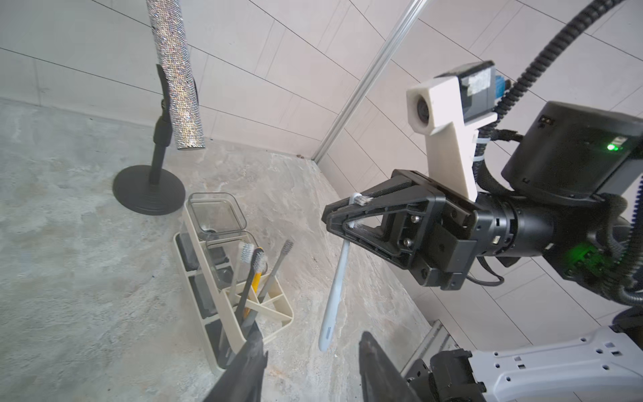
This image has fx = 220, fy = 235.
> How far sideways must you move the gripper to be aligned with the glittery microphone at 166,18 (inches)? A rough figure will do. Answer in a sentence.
The lateral shift required before the jaws line up with the glittery microphone at 166,18 is 7 in to the left.
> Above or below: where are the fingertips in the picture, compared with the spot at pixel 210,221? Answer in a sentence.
In the picture, the fingertips are below the spot at pixel 210,221.
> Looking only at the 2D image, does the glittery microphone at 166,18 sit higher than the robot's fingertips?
Yes.
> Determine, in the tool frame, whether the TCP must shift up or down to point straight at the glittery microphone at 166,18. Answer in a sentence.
For pointing at the glittery microphone at 166,18, the required vertical shift in the gripper frame is up.
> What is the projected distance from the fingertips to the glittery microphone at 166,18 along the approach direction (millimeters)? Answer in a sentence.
The glittery microphone at 166,18 lies ahead of the gripper tips, along the gripper axis, by 286 mm.
